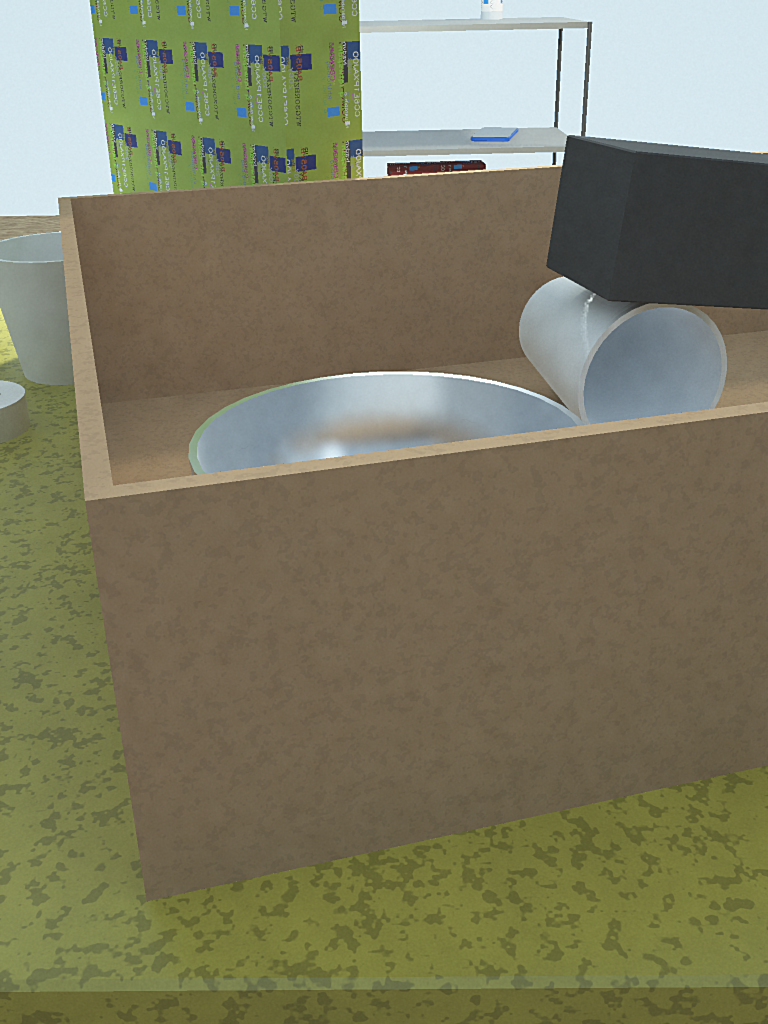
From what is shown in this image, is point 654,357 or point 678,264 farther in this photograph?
point 654,357

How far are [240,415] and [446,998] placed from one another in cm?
24.5

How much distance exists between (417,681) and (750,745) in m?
0.116

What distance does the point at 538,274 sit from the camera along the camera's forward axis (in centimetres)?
67.7

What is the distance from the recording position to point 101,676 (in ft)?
1.280

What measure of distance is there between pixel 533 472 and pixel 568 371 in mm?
277

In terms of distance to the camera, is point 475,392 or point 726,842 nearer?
point 726,842

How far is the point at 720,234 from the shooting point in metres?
0.499

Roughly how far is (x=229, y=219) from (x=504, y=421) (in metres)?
0.242

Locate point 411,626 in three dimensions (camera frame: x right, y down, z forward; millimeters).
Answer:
(7, 29, 280)

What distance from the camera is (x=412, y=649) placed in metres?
0.283

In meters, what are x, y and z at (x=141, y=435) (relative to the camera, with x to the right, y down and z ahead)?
(-0.131, -0.041, 0.590)

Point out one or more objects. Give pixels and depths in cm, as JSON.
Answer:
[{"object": "box", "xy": [662, 223], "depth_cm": 49.0}]

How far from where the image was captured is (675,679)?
0.314m

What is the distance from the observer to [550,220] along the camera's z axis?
26.16 inches

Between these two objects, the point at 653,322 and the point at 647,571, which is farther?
the point at 653,322

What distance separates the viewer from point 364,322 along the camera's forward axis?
0.659 m

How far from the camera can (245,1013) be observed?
274mm
